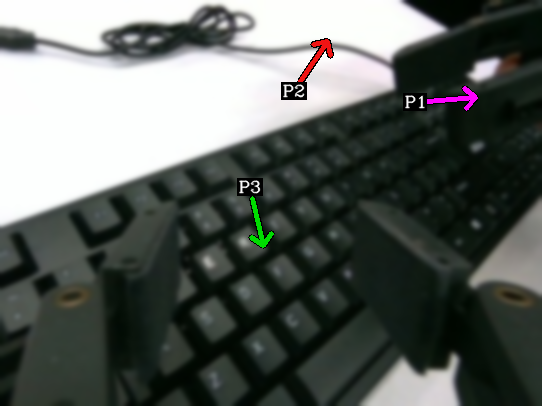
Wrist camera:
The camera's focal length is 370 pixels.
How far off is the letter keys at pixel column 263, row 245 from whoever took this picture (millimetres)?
161 millimeters
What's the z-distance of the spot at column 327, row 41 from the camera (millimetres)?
378 millimeters
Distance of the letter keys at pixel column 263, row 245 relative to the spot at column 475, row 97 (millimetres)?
99 millimeters
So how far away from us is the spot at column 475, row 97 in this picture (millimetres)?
143 millimeters
